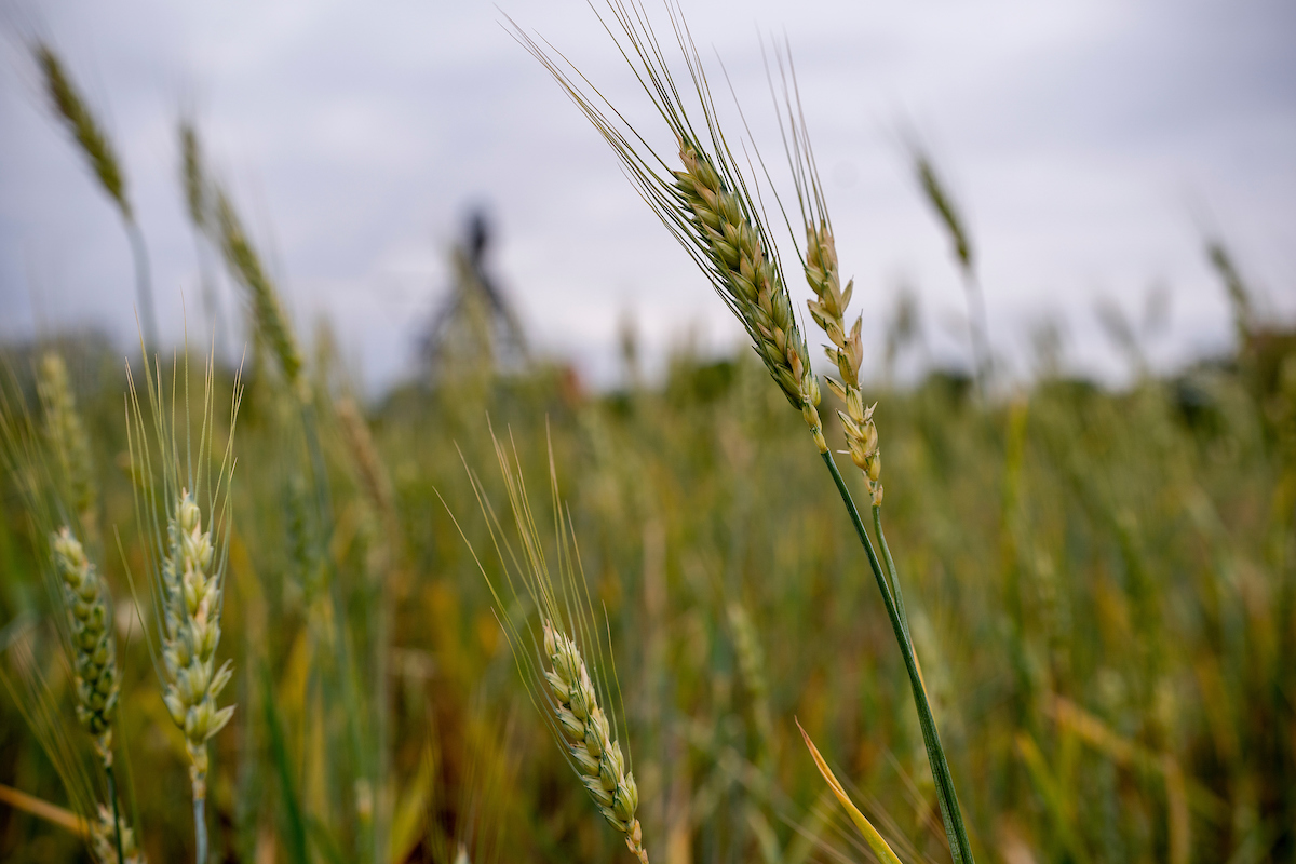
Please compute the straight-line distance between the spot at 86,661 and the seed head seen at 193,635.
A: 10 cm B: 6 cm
B: 6 cm

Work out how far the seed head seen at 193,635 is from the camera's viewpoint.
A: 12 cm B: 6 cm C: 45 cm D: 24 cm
D: 24 cm

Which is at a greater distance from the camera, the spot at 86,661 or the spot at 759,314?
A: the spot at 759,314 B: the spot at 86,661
B: the spot at 86,661

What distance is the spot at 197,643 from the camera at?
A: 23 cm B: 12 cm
A: 23 cm

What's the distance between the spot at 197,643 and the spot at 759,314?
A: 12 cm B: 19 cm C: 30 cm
B: 19 cm

